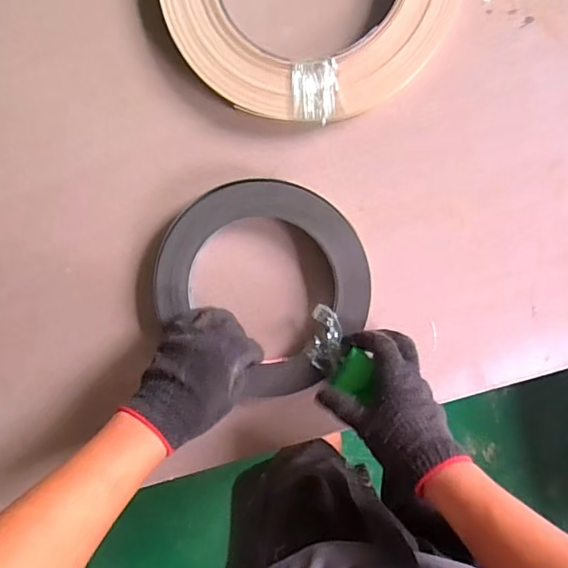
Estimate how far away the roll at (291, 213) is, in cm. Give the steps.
Endpoints: (152, 287), (371, 287)
Real size ≈ 24.9 cm
Size in pixels = 371 − 152 = 219 px
Focal length ≈ 490 px
Distance from the camera = focal length × real size ÷ size in pixels = 490 × 24.9 ÷ 219 = 55.7 cm
